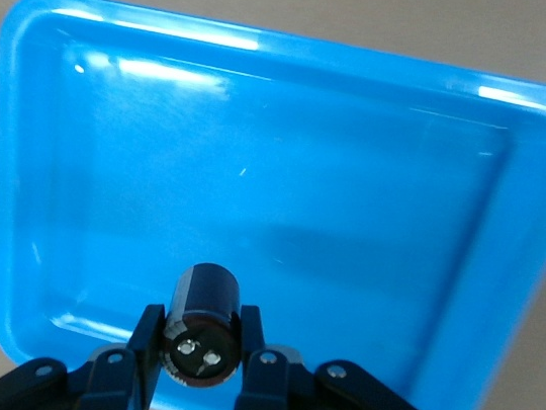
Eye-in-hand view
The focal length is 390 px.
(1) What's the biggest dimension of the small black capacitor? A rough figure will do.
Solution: 48 millimetres.
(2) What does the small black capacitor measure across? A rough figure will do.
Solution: 26 millimetres.
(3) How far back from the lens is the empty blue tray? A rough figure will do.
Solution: 252 millimetres.
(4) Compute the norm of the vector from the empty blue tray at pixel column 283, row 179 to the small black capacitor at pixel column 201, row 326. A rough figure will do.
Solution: 139 millimetres.
